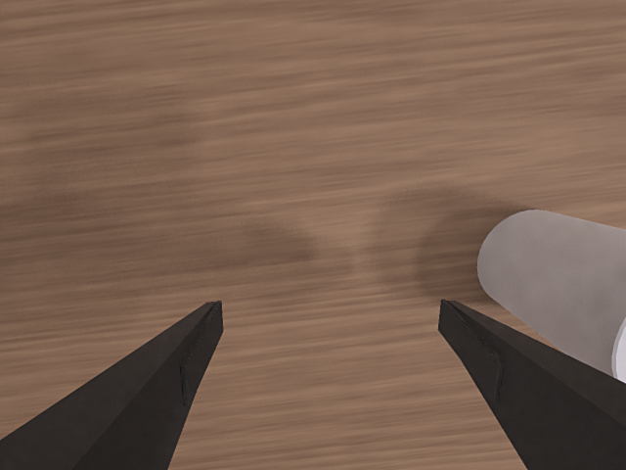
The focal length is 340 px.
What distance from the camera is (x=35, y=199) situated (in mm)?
164

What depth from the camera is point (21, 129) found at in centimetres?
15.6

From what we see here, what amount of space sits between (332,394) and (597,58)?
21.9 centimetres

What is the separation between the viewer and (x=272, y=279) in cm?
17.9

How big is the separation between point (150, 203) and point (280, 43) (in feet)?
0.321

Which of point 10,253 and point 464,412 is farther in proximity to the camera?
point 464,412

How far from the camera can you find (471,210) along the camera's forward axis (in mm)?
174

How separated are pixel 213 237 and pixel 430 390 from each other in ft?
0.504

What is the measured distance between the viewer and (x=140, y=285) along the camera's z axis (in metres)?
0.177

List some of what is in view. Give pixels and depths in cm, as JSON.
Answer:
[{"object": "cylinder", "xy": [562, 283], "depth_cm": 12.4}]

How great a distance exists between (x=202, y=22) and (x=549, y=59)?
160mm

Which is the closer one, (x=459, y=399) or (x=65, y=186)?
(x=65, y=186)

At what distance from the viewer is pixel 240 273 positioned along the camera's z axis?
0.178 m

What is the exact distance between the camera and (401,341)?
0.191 metres

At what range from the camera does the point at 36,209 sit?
0.165m

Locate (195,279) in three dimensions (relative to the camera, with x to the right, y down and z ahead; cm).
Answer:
(-6.2, 2.3, 17.7)

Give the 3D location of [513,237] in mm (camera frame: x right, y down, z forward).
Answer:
(95, 1, 160)

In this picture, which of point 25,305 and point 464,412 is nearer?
point 25,305
